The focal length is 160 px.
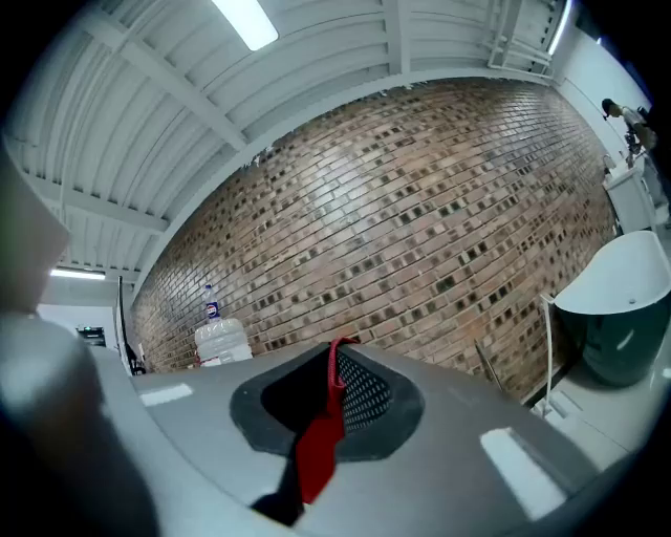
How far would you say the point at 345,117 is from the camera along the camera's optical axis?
0.892 metres

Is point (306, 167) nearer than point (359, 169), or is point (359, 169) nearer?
point (359, 169)

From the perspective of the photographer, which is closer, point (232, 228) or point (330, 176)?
point (330, 176)

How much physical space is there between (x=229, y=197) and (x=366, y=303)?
1.263 metres

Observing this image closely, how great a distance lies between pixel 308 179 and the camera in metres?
0.886

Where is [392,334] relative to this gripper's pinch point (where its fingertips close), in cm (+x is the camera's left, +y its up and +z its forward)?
(-27.6, -26.1, 56.5)

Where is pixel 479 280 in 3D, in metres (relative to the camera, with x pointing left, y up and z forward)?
(-0.685, -0.070, 0.592)

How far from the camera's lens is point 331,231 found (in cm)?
80.7

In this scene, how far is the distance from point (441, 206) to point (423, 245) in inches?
9.39

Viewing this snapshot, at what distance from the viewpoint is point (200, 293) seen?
3.393ft

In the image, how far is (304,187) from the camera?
0.886m

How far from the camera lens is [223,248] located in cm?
100.7

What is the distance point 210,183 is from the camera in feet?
3.917

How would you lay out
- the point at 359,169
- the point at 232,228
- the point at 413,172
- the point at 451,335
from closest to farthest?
1. the point at 451,335
2. the point at 413,172
3. the point at 359,169
4. the point at 232,228

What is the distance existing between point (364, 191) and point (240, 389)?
88.4 cm

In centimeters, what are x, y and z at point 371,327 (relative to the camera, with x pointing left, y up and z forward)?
(-17.5, -28.9, 70.0)

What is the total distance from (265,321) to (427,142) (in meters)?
1.428

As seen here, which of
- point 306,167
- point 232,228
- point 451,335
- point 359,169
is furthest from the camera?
point 232,228

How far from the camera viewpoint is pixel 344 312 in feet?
2.431

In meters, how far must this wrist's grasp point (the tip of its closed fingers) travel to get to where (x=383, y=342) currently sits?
0.688

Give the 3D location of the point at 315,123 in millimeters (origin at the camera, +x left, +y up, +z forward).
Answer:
(142, 1069, 952)

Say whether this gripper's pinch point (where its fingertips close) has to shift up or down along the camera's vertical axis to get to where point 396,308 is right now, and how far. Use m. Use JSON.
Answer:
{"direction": "down", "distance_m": 0.144}

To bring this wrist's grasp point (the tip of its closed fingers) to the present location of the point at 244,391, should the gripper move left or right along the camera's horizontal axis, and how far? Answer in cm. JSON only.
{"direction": "left", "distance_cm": 2.9}

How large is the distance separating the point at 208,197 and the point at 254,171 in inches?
22.47

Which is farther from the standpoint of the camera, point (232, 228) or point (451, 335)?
point (232, 228)

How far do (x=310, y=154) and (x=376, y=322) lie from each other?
1.070 m

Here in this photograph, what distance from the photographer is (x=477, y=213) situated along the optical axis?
2.040 ft
